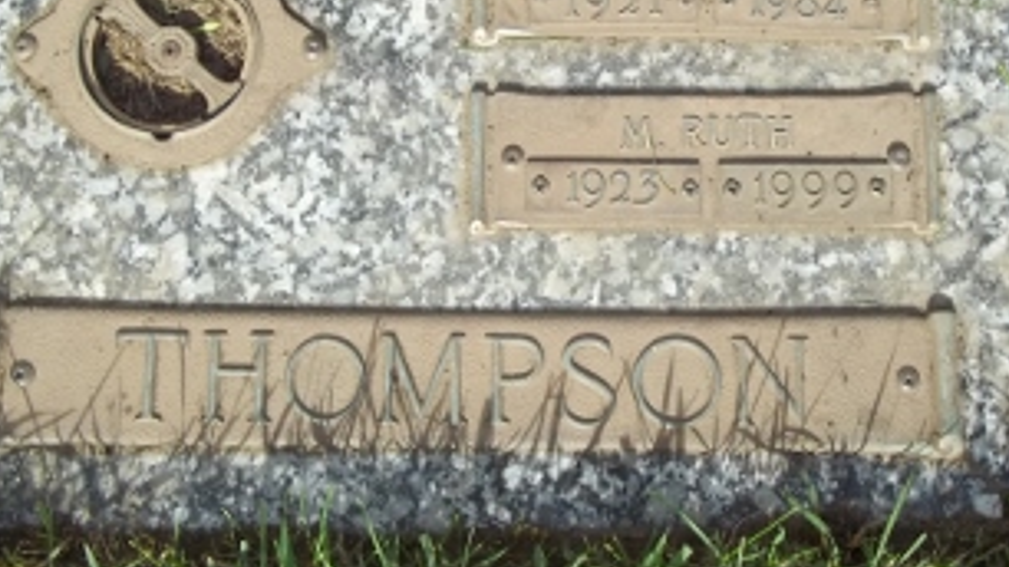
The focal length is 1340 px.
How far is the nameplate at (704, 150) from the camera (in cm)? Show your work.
Opposite edges: (473, 162), (935, 159)
Actual size ≈ 26.8 cm
Apparent size = sqrt((935 - 473)^2 + (162 - 159)^2) = 462 px
Depth = focal length * actual size / apparent size = 1340 * 26.8 / 462 = 77.7 cm
